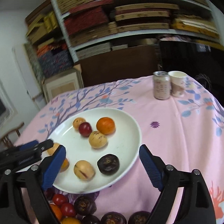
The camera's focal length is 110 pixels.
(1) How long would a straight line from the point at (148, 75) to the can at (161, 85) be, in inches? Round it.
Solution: The distance is about 31 inches.
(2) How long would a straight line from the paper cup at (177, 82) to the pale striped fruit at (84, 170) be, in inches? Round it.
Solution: The distance is about 15 inches.
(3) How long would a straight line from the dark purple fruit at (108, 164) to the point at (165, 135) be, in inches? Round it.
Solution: The distance is about 6 inches.
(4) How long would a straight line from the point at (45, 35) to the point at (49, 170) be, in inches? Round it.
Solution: The distance is about 64 inches.
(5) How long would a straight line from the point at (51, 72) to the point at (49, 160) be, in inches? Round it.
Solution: The distance is about 61 inches.
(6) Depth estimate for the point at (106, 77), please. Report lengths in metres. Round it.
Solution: That's 1.10 metres.
